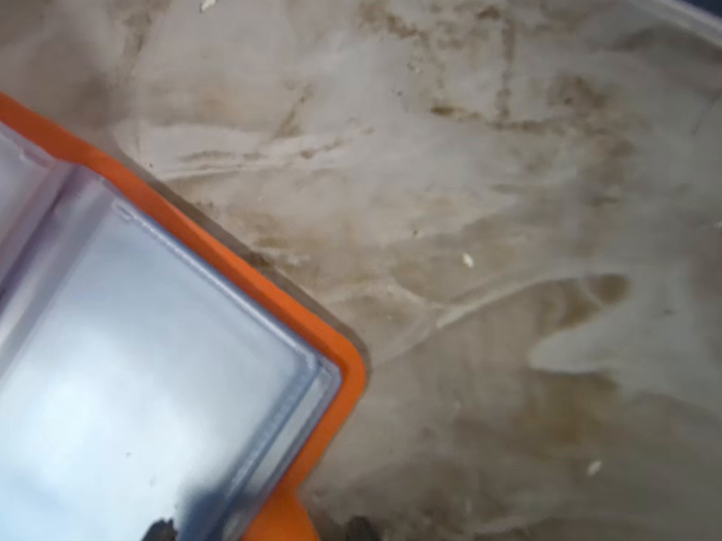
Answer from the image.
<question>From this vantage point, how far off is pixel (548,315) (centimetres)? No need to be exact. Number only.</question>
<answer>10</answer>
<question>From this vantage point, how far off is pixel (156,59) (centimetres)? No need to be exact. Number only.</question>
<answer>11</answer>
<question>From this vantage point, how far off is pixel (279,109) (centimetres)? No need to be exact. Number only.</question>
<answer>10</answer>
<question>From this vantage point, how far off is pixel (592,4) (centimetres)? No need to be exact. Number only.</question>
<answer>10</answer>
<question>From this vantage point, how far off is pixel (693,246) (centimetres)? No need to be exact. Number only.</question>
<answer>10</answer>
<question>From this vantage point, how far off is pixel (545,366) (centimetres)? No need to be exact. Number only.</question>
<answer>10</answer>
